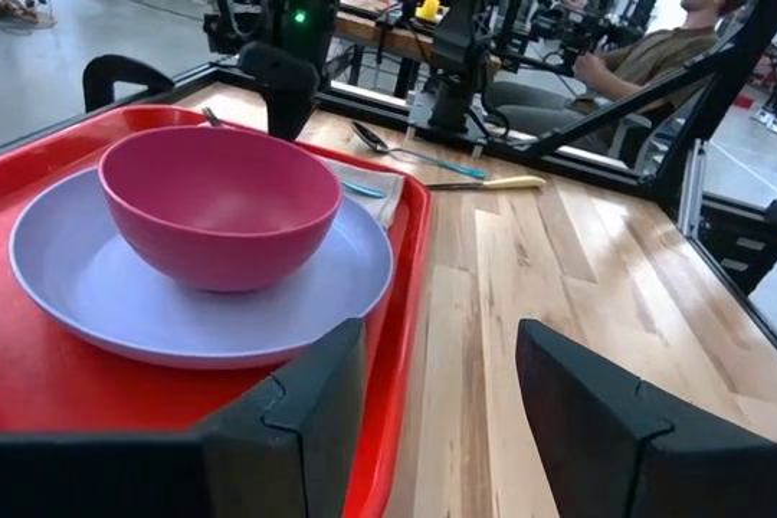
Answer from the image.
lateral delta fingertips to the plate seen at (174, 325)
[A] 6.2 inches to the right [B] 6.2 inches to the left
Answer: [B]
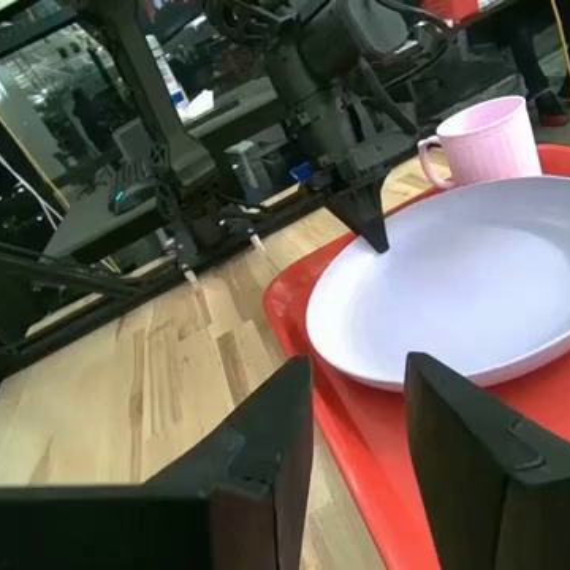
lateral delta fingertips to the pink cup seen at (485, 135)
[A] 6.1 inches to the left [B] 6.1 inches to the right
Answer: [B]
